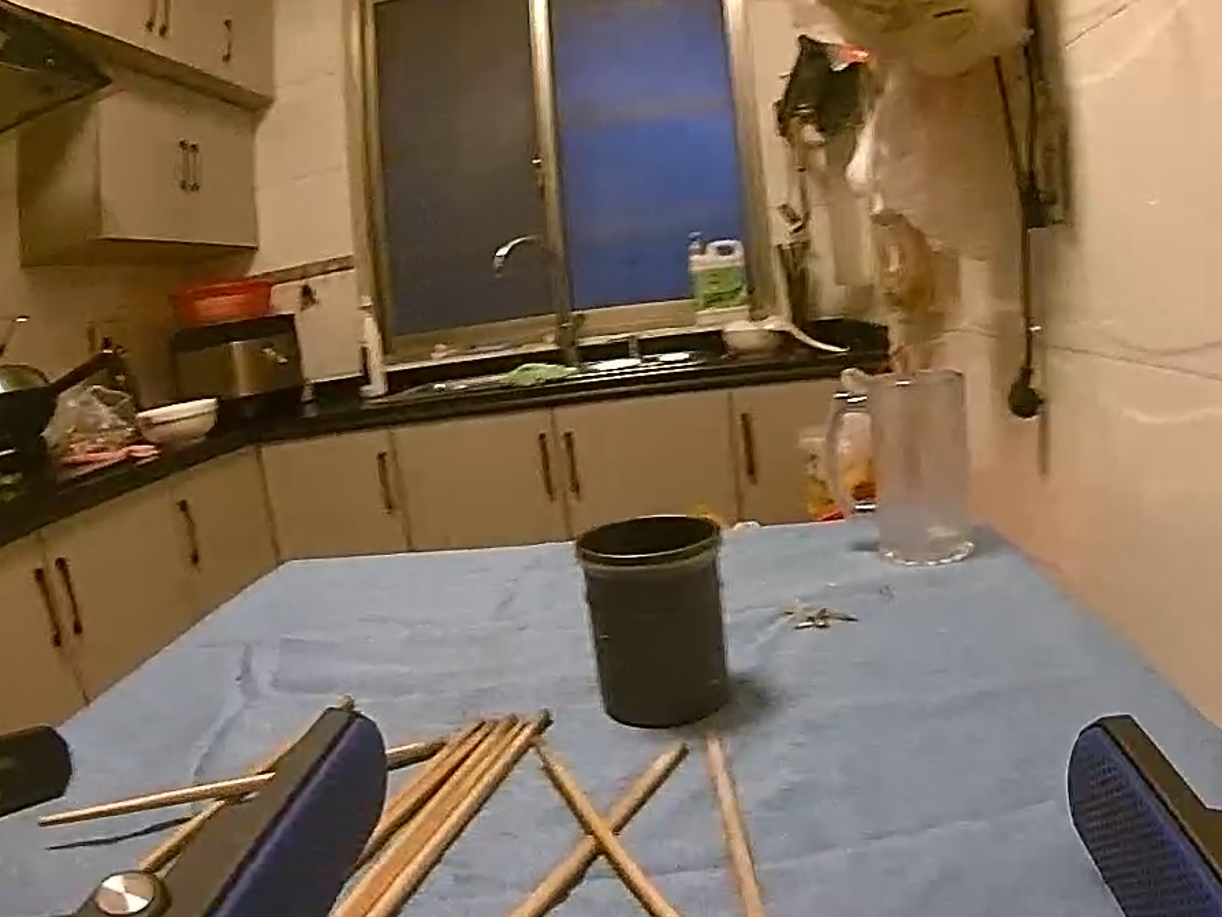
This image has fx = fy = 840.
estimated width of the dark cup: 2.7 inches
the wooden chopstick seen at x=643, y=787 range from camera: 14.7 inches
